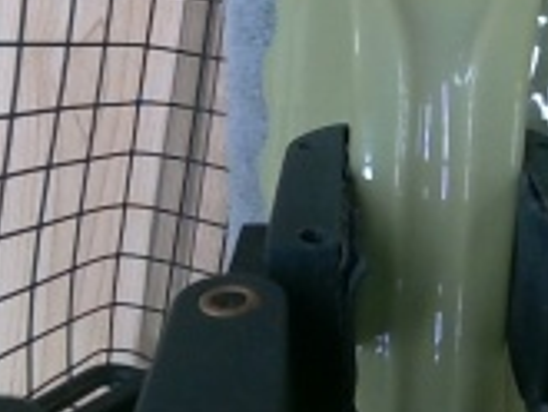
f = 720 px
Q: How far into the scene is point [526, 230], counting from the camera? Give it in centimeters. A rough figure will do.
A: 8 cm.
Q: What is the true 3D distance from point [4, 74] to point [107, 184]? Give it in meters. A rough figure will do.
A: 0.04 m.
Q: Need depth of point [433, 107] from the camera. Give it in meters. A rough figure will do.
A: 0.08 m.
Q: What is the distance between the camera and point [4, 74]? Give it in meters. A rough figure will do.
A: 0.20 m.
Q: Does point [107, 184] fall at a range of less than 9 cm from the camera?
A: No.
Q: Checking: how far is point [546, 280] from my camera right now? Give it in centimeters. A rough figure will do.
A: 8 cm.
